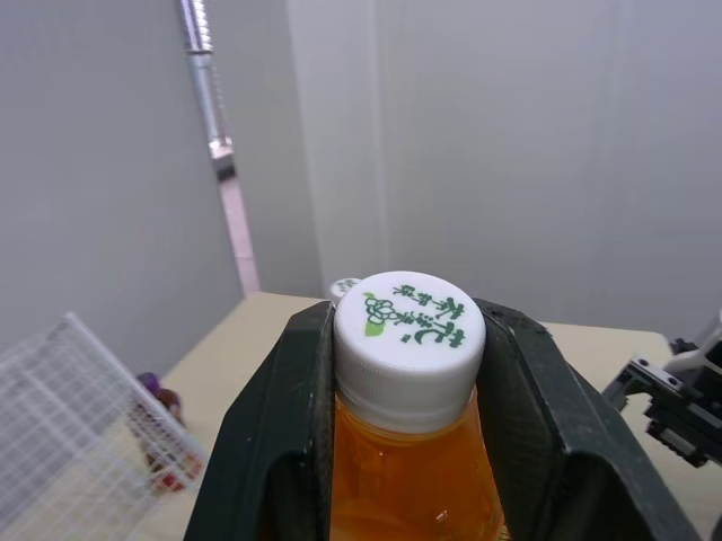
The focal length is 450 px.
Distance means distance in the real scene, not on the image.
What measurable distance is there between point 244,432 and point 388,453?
0.035 metres

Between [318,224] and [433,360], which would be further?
[318,224]

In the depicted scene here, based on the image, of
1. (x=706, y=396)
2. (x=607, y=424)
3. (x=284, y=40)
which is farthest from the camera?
(x=284, y=40)

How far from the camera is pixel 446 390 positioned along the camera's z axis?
7.8cm

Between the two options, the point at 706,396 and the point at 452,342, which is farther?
the point at 706,396

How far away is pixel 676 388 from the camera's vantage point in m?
0.237

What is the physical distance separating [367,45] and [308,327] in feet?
3.193

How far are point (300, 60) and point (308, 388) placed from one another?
0.830 meters

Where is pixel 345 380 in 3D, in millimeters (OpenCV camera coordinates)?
(-3, 21, 84)

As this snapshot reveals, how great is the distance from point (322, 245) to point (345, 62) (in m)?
0.371

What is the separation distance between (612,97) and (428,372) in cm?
95.3

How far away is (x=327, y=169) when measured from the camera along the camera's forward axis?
2.955 feet

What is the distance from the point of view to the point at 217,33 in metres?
0.819

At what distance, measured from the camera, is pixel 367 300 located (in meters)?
0.091

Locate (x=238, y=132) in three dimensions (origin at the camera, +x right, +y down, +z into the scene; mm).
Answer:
(-252, -282, 890)

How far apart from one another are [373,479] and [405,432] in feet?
0.050

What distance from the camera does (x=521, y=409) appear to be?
0.221ft

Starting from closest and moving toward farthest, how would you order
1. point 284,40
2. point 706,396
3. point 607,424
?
point 607,424 < point 706,396 < point 284,40

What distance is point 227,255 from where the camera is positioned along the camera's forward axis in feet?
3.215

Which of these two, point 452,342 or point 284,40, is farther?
point 284,40

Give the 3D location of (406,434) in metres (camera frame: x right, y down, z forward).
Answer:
(0.008, 0.031, 0.083)

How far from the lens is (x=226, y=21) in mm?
805

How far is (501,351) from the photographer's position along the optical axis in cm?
7.8
